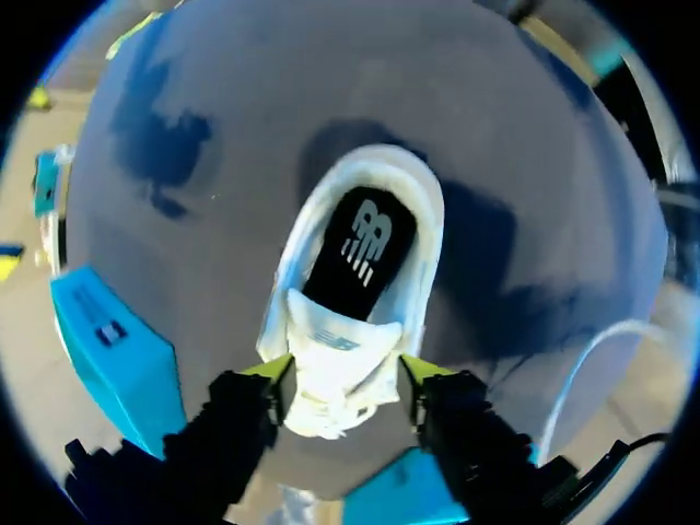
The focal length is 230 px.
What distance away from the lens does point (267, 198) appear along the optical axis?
0.208 m

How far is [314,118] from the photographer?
0.185 metres

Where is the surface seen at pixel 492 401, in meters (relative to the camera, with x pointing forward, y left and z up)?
(0.239, -0.204, -0.190)

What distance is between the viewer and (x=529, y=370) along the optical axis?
0.223m

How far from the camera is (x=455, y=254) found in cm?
20.2

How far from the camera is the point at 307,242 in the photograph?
13.5 centimetres

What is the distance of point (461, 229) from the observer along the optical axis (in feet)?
0.642

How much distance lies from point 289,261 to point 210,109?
22.9 cm

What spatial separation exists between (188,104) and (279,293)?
28.4 centimetres

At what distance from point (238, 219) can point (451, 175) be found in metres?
0.211

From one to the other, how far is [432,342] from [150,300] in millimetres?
400

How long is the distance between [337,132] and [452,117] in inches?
4.41

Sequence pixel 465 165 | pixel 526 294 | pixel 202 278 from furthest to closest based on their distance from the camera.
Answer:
pixel 202 278, pixel 526 294, pixel 465 165

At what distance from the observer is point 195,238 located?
0.226 m

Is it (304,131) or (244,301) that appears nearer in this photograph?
(304,131)

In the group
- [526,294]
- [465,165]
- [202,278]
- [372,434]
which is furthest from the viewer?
[372,434]

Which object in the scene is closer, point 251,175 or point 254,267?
point 251,175

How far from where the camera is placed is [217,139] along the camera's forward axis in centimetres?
19.7

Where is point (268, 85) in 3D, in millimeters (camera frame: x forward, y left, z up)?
(178, 84, 192)

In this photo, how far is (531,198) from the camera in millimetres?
178

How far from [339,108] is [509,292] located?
25.3 cm

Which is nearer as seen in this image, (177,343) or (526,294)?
(526,294)

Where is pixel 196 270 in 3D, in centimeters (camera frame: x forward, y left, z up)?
(23.6, 18.3, -0.4)
